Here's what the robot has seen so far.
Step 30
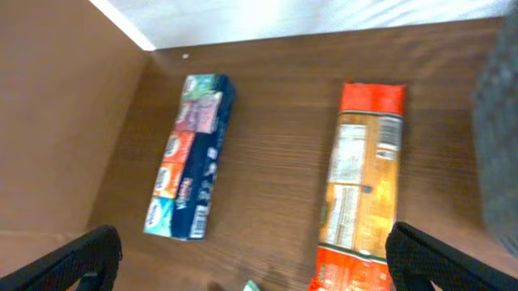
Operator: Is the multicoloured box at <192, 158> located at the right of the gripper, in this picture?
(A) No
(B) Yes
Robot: (A) No
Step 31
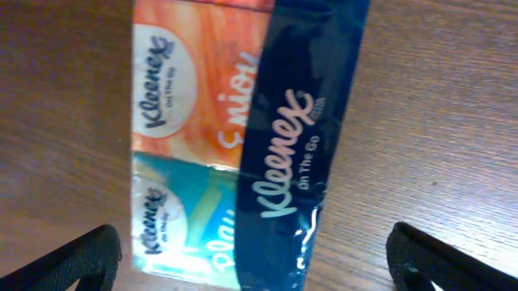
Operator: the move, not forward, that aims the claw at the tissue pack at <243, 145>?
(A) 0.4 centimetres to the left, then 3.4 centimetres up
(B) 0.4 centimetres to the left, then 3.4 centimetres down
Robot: (A) 0.4 centimetres to the left, then 3.4 centimetres up
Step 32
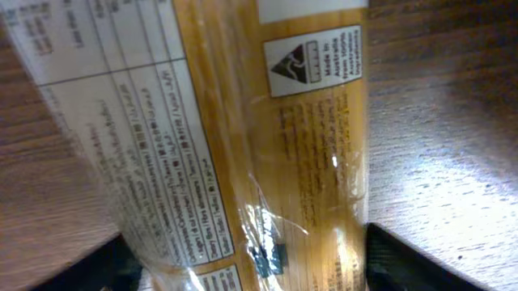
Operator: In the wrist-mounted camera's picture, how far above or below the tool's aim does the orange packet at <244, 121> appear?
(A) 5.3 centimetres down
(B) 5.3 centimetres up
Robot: (B) 5.3 centimetres up
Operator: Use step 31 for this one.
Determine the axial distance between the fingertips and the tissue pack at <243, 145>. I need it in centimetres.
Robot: 0.8 centimetres
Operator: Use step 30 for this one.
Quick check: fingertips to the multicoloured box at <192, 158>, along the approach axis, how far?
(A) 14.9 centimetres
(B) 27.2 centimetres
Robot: (B) 27.2 centimetres
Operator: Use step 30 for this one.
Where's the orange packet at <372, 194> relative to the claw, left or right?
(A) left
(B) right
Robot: (B) right
